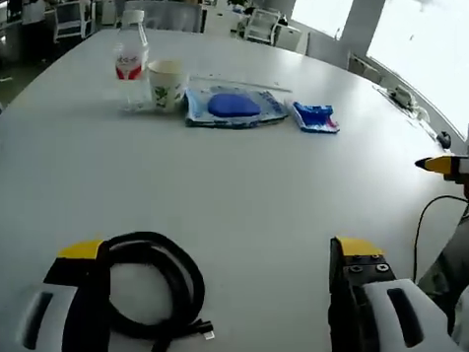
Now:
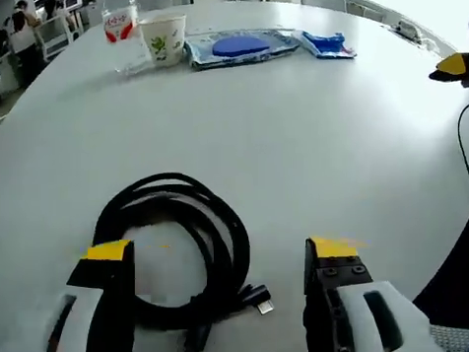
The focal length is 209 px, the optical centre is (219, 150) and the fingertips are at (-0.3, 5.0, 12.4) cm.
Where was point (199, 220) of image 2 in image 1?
[170, 266]
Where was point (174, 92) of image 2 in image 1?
[167, 145]
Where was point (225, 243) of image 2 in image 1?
[187, 286]
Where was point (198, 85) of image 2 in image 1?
[188, 142]
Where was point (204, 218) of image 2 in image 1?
[174, 266]
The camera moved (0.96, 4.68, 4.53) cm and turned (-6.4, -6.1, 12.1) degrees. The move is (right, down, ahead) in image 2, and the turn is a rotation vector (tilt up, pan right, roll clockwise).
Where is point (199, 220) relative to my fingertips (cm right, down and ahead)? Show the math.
Same point in image 1: (170, 266)
Lens distortion: too large to triangulate
Depth: about 13.7 cm
Right of the camera: about -1.4 cm
Down from the camera: about 4.8 cm
From the fingertips = (right, down, depth) - fingertips = (-1.4, 4.8, 13.7) - (-0.3, 5.0, 12.4) = (-1.1, -0.2, 1.3) cm
Between the fingers? maybe
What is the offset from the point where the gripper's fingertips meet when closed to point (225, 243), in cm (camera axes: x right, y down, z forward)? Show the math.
Same point in image 1: (187, 286)
Lens distortion: too large to triangulate
Depth: about 12.9 cm
Right of the camera: about 0.4 cm
Down from the camera: about 6.1 cm
From the fingertips = (right, down, depth) - fingertips = (0.4, 6.1, 12.9) - (-0.3, 5.0, 12.4) = (0.7, 1.1, 0.5) cm
Between the fingers? maybe
